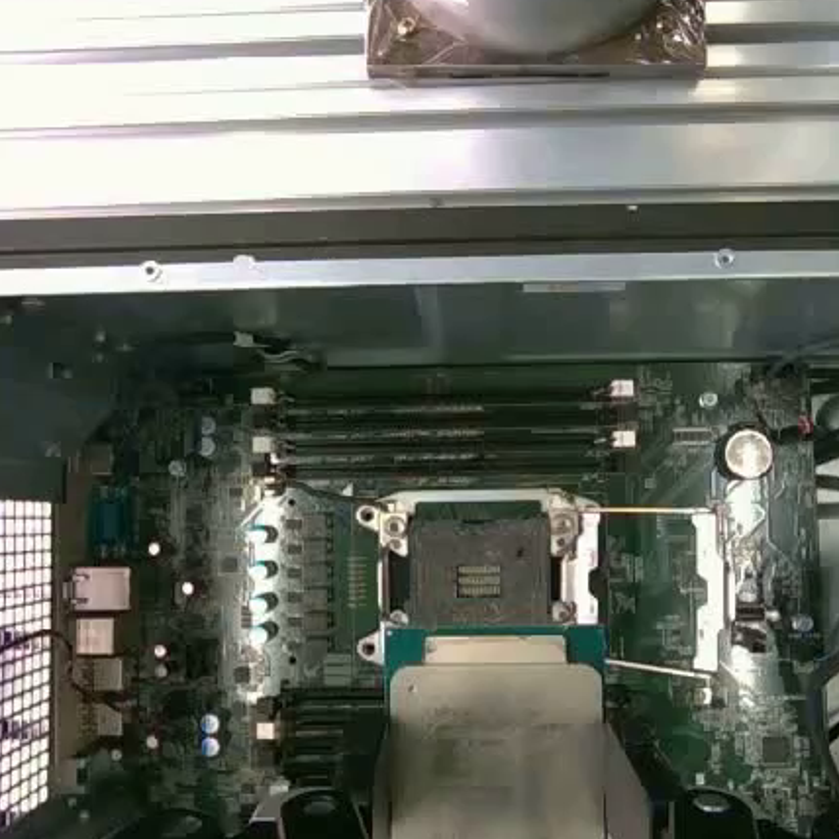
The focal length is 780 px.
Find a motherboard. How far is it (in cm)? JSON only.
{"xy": [242, 498], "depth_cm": 33.2}
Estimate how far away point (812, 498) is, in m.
0.328
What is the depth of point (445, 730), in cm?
15.6
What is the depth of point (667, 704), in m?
0.322
